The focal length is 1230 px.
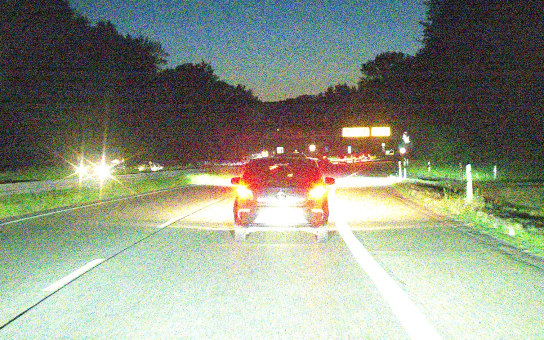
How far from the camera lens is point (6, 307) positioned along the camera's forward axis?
1245cm

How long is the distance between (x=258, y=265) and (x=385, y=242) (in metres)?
5.20

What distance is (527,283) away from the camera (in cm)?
1514

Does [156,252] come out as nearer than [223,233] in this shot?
Yes

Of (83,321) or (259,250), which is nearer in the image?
(83,321)

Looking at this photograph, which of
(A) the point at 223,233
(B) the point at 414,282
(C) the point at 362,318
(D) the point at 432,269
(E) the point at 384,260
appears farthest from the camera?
(A) the point at 223,233

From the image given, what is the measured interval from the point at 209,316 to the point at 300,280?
3621 mm

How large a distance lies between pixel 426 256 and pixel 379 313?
684cm

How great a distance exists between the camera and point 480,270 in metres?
16.9

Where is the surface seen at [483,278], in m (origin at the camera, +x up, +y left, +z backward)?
(-1.37, -2.69, -15.68)

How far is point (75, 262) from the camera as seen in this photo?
17.7 m

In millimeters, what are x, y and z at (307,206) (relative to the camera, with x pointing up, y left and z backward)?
(-582, -560, -19755)

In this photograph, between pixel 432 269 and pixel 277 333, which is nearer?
pixel 277 333

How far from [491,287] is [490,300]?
4.24 ft

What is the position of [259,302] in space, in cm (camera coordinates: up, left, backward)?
(-139, 14, -1299)

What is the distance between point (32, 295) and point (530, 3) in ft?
219

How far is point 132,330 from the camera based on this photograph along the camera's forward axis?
10875mm

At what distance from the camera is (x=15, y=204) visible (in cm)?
3058

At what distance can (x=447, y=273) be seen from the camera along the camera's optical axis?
53.7 ft

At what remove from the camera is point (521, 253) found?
20.0 m

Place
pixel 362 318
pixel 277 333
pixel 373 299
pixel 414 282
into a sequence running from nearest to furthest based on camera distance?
pixel 277 333 < pixel 362 318 < pixel 373 299 < pixel 414 282

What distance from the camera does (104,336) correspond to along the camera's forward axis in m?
10.6

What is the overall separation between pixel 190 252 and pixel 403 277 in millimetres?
4879
